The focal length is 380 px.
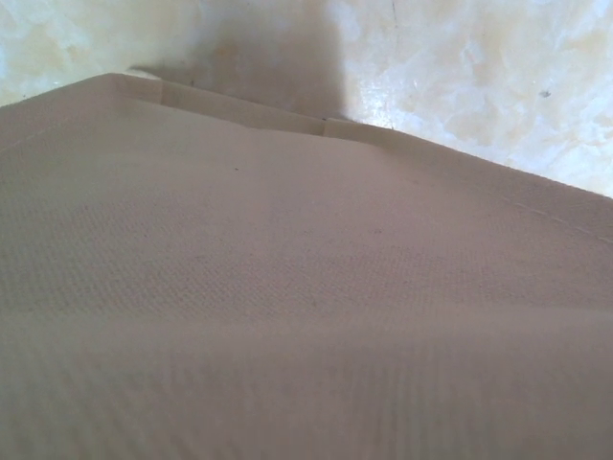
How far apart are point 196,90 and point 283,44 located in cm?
5.7

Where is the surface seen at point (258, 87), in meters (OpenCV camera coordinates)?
(-0.029, -0.087, 0.224)

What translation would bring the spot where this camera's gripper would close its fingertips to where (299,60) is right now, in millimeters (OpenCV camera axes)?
(0, -121, 70)

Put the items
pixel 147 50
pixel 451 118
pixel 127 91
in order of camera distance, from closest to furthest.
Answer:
1. pixel 127 91
2. pixel 147 50
3. pixel 451 118

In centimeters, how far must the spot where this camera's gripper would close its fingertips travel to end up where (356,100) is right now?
13.4

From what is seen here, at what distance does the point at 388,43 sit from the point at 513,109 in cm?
9.2

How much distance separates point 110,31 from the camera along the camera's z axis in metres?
0.208

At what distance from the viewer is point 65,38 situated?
208mm

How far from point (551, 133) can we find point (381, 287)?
9.12 inches

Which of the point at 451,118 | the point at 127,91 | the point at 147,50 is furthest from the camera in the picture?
the point at 451,118

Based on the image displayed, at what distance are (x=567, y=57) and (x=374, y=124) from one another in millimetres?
124

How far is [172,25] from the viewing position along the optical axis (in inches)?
8.20

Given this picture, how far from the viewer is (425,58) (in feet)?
0.730

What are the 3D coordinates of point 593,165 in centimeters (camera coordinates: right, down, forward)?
(19.7, -4.7, 25.5)

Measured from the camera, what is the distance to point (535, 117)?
9.44 inches

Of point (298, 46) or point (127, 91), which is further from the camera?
point (298, 46)

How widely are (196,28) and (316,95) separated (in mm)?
77

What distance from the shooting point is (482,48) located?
222 millimetres

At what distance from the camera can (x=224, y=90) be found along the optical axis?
0.223 metres

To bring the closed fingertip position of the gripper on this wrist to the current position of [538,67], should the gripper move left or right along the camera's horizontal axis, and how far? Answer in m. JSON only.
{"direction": "right", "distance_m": 0.147}

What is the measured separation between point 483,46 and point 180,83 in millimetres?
181

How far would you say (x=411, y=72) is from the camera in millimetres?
225

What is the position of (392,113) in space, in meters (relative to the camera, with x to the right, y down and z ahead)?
(0.054, -0.075, 0.234)

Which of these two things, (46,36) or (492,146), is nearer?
(46,36)

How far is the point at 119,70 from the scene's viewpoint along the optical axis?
21.5 cm
